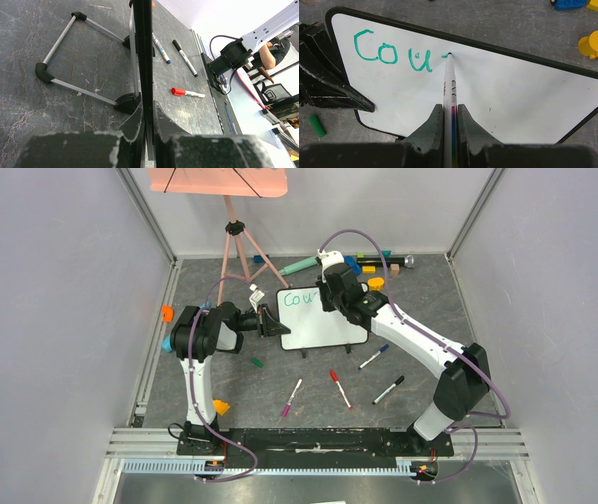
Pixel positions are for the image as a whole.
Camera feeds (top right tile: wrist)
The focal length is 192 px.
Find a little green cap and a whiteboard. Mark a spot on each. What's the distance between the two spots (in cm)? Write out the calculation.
Little green cap: pixel (317, 125), depth ≈ 34.3 cm
Whiteboard: pixel (515, 98), depth ≈ 21.4 cm
Offset across the image ≈ 32.0 cm
Depth offset = 34.3 - 21.4 = 12.9 cm
Straight-line distance = sqrt(offset across the image^2 + depth offset^2) = sqrt(32.0^2 + 12.9^2) = 34.5 cm
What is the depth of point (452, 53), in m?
0.190
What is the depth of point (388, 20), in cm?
17.9
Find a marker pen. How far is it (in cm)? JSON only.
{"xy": [449, 81], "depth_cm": 15.8}
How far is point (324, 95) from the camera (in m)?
0.251
